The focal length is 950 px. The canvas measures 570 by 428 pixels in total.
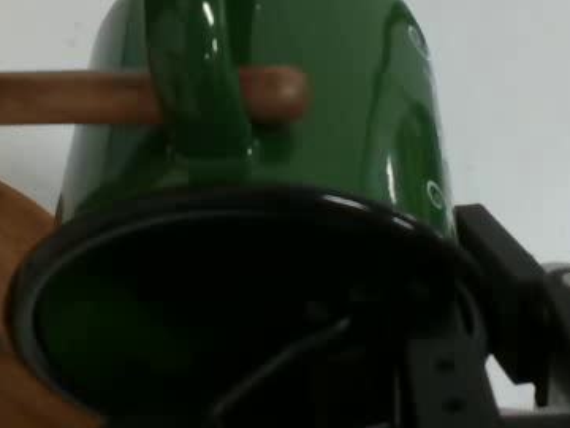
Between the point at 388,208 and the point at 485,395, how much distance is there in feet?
0.130

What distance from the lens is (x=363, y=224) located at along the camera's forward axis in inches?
5.70

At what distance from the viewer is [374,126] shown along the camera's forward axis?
0.522 feet

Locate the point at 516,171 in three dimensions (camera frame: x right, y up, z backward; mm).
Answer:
(102, 18, -419)

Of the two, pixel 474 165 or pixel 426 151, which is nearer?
pixel 426 151

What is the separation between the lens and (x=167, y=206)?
140 mm

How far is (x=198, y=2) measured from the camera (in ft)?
0.451

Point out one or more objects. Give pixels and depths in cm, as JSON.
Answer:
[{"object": "mug", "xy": [257, 133], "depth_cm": 15.0}, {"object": "wooden peg", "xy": [100, 99], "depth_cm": 15.6}]

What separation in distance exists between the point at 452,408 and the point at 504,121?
0.338 metres

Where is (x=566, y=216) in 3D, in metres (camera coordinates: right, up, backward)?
(0.121, -0.001, -0.415)

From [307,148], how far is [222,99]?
0.017 metres

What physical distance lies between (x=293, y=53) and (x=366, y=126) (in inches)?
0.75

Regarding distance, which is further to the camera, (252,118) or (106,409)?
(106,409)

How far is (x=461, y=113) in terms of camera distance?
1.404 feet

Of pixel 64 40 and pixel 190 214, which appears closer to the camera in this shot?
pixel 190 214

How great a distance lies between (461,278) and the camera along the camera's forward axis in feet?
0.515

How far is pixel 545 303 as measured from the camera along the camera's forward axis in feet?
0.489

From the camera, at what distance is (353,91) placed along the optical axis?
16.3 cm
